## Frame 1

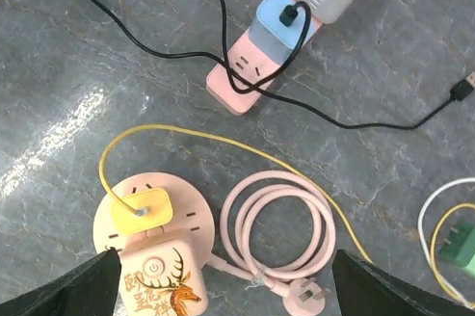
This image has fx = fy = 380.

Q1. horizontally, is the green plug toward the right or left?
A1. Right.

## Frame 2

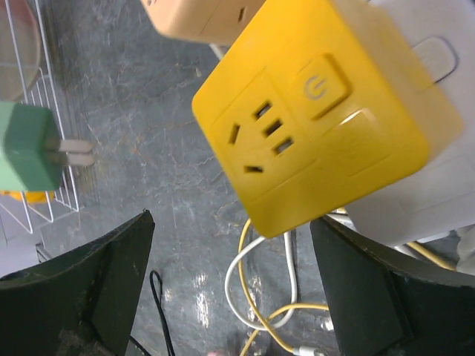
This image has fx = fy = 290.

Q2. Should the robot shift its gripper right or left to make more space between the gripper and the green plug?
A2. Right.

